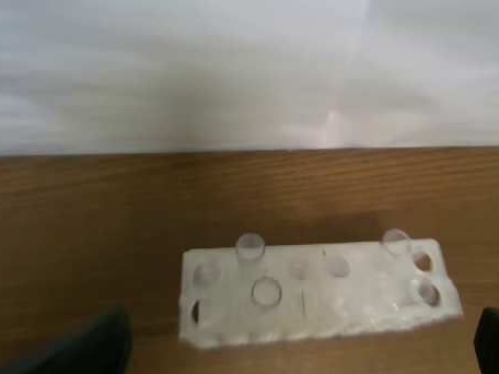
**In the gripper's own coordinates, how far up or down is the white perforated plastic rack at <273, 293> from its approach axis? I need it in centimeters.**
The gripper's vertical error to the white perforated plastic rack at <273, 293>, expressed in its own frame, is 8.4 cm down.

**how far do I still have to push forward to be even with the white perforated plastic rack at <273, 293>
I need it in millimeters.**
The along-axis distance from the fingertips to the white perforated plastic rack at <273, 293> works out to 108 mm.

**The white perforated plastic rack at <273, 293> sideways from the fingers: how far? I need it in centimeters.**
Measured left/right from the fingertips, the white perforated plastic rack at <273, 293> sits 2.2 cm left.

